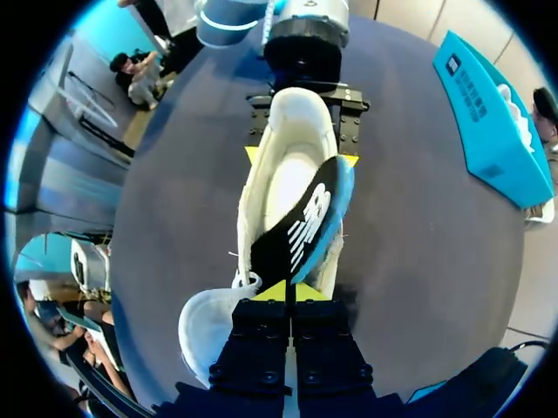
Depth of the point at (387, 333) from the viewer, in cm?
18.3cm.

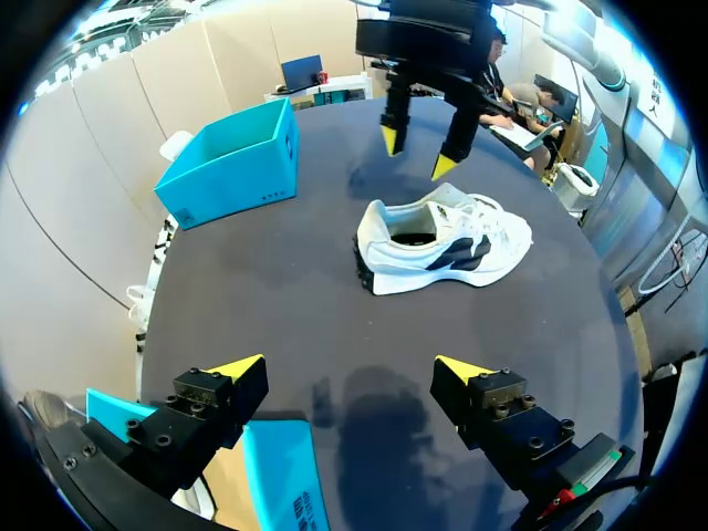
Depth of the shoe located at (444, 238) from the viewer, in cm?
25.1cm.

